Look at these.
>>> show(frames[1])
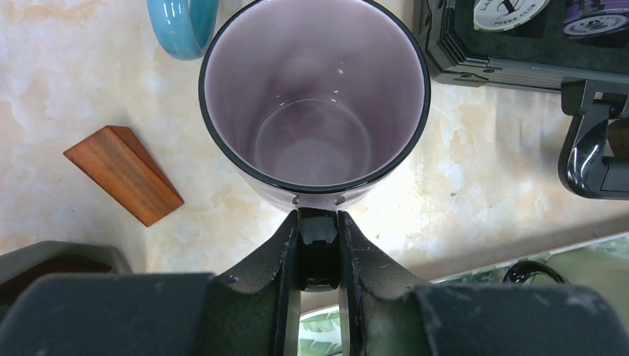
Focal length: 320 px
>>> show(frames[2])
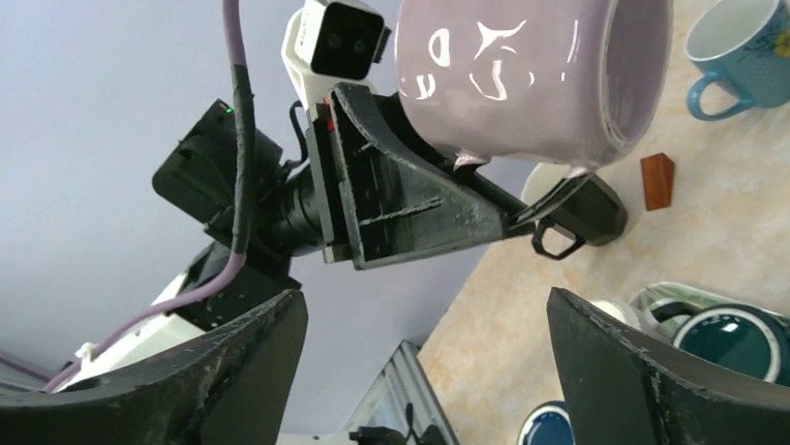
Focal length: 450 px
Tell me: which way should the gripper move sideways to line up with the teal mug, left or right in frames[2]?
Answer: Right
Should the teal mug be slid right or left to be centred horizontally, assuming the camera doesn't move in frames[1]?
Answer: Right
